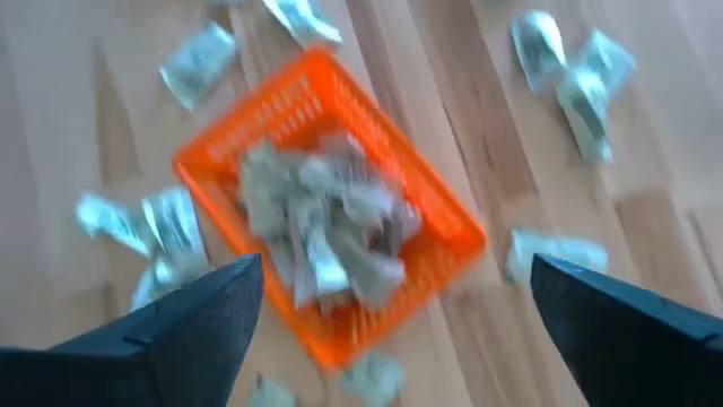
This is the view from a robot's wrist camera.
[request] Give me the depth of the spot at pixel <369, 205>. [mm]
[reply] 221 mm
[request] Estimate how far the spot at pixel <505, 294> lies from the spot at pixel <550, 77> in the physical scene. [mm]
[reply] 155 mm
[request] Which is the more faraway one, the spot at pixel <242, 304> or the spot at pixel <505, 294>?
[reply] The spot at pixel <505, 294>
[request] I want to know how far the spot at pixel <10, 159> is from the spot at pixel <383, 126>. [mm]
[reply] 290 mm
[request] Estimate how far from the lens the spot at pixel <550, 77> is. [mm]
[reply] 258 mm
[request] From the camera, how far is the spot at pixel <90, 364>? [mm]
[reply] 48 mm
